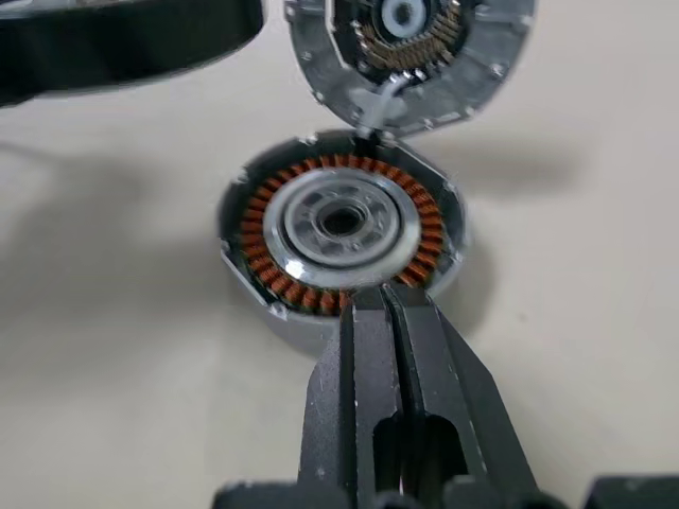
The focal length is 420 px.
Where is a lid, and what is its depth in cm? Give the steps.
Location: (404, 68)
Edge pixels: (301, 68), (510, 68)
Size in pixels = 510 - 301 = 209 px
Real size ≈ 8.0 cm
Depth = focal length × real size / size in pixels = 420 × 8.0 / 209 = 16.1 cm
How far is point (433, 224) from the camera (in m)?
0.156
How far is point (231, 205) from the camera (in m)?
0.164
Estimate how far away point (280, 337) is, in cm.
15.8
